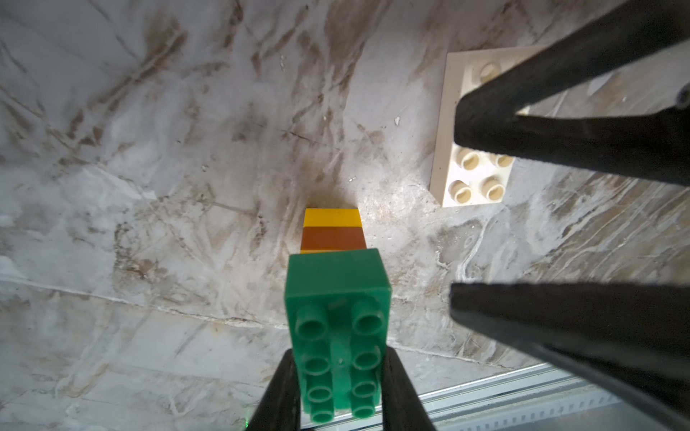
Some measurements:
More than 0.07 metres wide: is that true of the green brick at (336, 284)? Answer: nope
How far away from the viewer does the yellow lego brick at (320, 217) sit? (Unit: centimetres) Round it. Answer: 14 centimetres
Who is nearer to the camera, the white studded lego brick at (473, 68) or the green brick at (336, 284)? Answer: the green brick
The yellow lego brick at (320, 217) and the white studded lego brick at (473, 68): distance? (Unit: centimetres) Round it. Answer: 9 centimetres
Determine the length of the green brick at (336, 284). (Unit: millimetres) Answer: 59 millimetres
